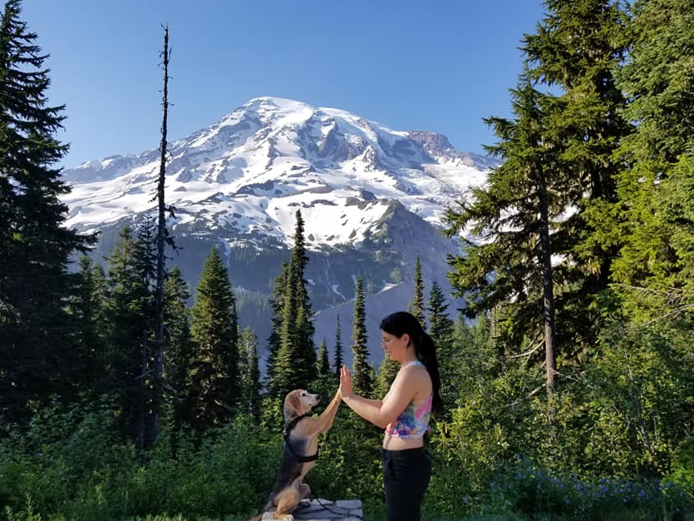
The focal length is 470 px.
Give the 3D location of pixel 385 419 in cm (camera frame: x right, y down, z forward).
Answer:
(26, 110, 327)

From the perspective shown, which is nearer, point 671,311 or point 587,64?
point 671,311

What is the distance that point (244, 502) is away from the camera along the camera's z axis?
665 centimetres

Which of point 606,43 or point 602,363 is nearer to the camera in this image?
point 602,363

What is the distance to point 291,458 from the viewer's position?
12.5 ft

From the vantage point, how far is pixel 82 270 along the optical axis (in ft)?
118

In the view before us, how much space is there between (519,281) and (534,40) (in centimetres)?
926

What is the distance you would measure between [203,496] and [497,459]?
5277 millimetres

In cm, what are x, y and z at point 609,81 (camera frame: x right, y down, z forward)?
(907, -617, 1651)

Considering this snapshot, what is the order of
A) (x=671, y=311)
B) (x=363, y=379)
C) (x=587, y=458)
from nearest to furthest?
(x=587, y=458) → (x=671, y=311) → (x=363, y=379)

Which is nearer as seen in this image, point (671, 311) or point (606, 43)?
point (671, 311)

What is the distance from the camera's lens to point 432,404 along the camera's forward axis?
3.62 metres

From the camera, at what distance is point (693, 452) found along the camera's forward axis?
7.62m

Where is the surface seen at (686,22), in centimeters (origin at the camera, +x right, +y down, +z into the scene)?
(729, -509, 1030)

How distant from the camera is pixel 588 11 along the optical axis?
1674 centimetres

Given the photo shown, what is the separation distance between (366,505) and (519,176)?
11895 mm

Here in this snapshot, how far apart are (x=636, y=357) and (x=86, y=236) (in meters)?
21.4

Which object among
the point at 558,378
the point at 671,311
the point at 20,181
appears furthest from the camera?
the point at 20,181

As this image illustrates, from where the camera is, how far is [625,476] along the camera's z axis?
7.79 m

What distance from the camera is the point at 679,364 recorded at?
30.2 ft

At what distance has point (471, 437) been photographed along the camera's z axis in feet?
31.9

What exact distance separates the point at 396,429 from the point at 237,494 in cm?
432

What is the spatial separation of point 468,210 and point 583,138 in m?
4.64
